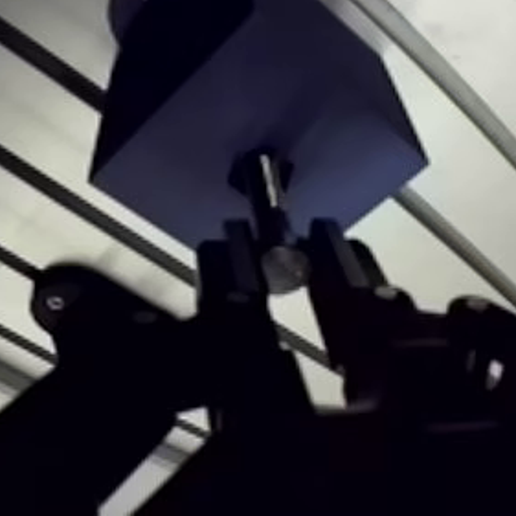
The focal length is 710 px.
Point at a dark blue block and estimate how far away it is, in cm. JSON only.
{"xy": [248, 76], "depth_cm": 18.8}
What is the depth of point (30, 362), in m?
0.382
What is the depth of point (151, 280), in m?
0.337
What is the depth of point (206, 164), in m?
0.206
